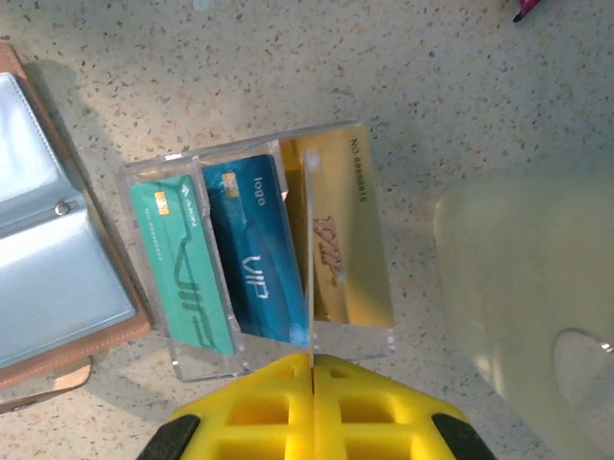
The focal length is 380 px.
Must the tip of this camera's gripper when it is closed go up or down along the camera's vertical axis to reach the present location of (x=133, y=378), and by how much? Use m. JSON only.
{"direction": "down", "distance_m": 0.050}

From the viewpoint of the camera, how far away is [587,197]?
0.412 feet

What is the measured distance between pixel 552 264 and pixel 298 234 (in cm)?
9.9

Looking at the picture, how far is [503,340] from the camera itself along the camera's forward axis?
17.4 centimetres

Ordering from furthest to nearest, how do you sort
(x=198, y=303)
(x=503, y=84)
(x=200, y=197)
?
(x=503, y=84) → (x=198, y=303) → (x=200, y=197)

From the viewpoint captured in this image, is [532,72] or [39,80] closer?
[39,80]

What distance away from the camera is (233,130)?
20.0 cm

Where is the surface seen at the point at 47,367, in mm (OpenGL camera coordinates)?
(-146, -75, -208)

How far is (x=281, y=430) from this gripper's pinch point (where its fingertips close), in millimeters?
35

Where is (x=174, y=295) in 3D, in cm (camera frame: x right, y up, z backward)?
(-6.9, -3.2, -19.3)

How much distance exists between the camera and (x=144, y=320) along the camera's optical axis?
8.24 inches

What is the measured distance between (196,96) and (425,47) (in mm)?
126

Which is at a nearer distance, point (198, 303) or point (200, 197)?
point (200, 197)

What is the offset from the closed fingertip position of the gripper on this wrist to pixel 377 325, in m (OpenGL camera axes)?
(0.029, -0.005, -0.070)

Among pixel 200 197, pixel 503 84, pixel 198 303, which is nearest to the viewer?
pixel 200 197

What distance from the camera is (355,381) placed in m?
0.074

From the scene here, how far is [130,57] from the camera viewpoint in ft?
0.616

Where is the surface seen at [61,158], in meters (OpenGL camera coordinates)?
(-0.124, 0.038, -0.187)

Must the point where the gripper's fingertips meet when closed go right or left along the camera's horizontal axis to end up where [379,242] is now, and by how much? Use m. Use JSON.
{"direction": "right", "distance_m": 0.027}

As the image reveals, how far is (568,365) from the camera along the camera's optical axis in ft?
0.432

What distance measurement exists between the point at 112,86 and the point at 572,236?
21.4cm

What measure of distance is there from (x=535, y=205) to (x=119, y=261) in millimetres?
204

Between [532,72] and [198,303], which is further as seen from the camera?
[532,72]

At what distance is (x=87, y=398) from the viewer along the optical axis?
0.218 metres

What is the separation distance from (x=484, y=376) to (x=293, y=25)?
0.215m

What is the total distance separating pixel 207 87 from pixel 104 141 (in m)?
0.061

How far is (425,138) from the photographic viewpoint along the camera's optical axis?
213mm
